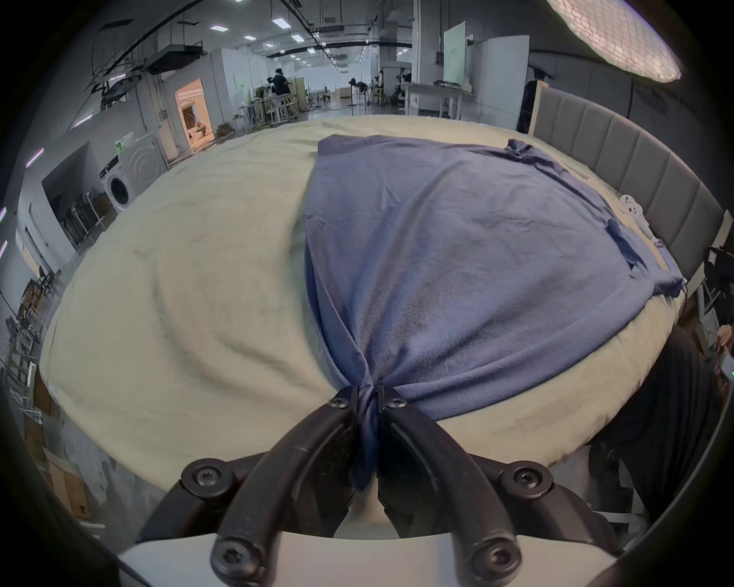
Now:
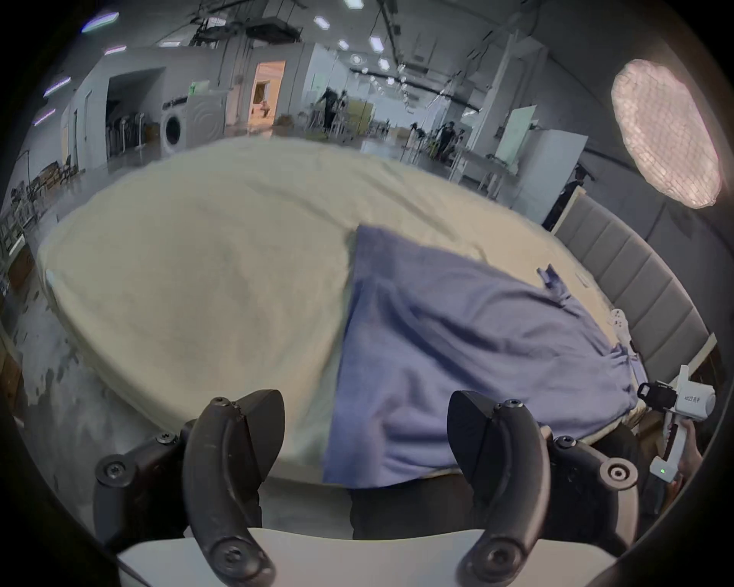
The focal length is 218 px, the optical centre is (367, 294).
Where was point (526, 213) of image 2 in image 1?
[495, 123]
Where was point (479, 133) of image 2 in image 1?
[419, 65]
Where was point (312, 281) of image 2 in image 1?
[235, 279]
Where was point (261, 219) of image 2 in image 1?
[186, 233]
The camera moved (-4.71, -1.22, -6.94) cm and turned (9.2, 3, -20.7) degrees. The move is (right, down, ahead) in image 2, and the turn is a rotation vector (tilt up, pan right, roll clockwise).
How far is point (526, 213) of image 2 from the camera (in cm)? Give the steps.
Same point in image 1: (495, 123)
Lens distortion: too large to triangulate
Depth ≈ 256.3 cm
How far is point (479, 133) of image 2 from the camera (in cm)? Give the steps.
Same point in image 1: (419, 65)
Lens distortion: too large to triangulate
Depth ≈ 413.0 cm
